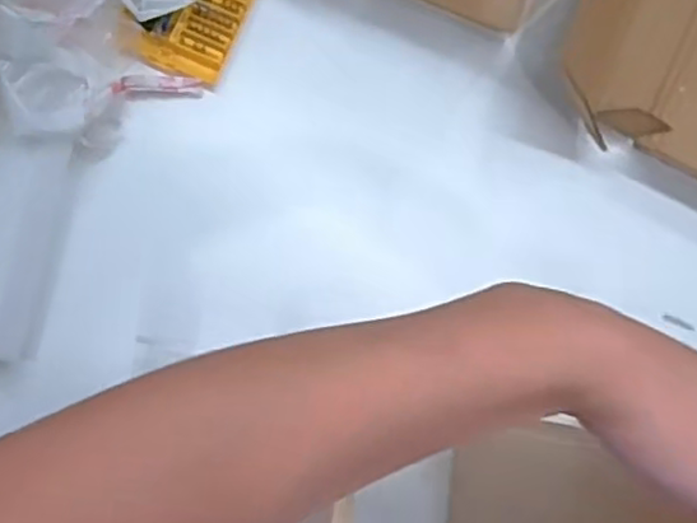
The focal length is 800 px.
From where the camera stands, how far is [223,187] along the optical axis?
0.75 metres

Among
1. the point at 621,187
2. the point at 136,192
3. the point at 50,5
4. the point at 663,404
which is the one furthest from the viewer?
the point at 621,187

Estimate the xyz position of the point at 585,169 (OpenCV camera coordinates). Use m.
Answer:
(0.213, -0.090, 0.796)

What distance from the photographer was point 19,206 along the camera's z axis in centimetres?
67.2

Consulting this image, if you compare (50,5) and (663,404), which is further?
(50,5)

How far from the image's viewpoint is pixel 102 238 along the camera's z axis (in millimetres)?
713

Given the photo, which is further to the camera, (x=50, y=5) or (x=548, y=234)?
(x=548, y=234)

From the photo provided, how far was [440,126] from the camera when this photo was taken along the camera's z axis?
78.4cm

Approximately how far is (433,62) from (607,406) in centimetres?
49.8

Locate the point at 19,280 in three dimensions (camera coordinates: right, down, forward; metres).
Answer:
(-0.288, 0.019, 0.674)

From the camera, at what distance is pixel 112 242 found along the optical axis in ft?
2.35

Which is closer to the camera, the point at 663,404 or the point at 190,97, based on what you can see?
the point at 663,404

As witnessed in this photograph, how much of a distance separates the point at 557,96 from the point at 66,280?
1.603 feet

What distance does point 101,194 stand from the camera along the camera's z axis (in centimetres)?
70.9

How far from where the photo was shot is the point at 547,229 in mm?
792

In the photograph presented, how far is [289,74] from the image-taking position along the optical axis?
0.76m

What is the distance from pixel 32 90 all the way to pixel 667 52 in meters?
0.61

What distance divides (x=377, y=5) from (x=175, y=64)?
8.06 inches

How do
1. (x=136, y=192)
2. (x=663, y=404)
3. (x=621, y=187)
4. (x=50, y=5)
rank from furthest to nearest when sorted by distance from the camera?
(x=621, y=187)
(x=136, y=192)
(x=50, y=5)
(x=663, y=404)

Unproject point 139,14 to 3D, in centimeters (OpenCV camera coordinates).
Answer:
(-18.4, -22.1, 67.4)

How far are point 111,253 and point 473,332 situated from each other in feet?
1.53

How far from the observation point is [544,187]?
0.79 meters

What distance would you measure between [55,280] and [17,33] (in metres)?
0.22
